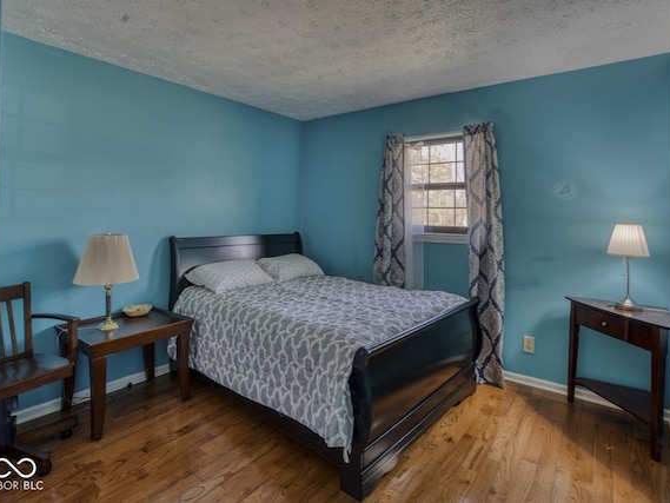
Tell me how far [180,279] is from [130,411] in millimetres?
1044

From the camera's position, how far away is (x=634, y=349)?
99.0 inches

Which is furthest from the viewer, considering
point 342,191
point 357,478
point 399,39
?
point 342,191

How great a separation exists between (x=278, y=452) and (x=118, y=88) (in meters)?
2.81

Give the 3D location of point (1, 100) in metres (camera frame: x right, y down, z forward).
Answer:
(-2.06, -0.94, 2.36)

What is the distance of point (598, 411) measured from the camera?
8.37 feet

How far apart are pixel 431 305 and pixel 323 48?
1.89 metres

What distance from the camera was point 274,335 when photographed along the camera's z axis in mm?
2225

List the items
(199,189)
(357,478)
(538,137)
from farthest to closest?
(199,189) → (538,137) → (357,478)

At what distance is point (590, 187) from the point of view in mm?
2648

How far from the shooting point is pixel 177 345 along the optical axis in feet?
9.01

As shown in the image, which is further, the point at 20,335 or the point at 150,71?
the point at 150,71

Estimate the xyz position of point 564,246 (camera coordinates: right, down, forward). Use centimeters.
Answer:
(175, -4, 277)

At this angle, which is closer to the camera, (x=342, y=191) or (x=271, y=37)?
(x=271, y=37)

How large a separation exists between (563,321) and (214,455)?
261 cm

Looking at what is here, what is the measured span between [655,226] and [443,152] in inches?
66.4

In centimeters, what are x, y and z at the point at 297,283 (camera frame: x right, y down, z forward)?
(-34, 29, 339)

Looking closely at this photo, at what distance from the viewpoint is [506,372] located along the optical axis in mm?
3073

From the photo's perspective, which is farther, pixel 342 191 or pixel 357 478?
pixel 342 191

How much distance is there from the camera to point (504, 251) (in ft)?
9.97

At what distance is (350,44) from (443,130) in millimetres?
1296

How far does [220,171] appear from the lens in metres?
3.56

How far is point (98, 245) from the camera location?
96.1 inches
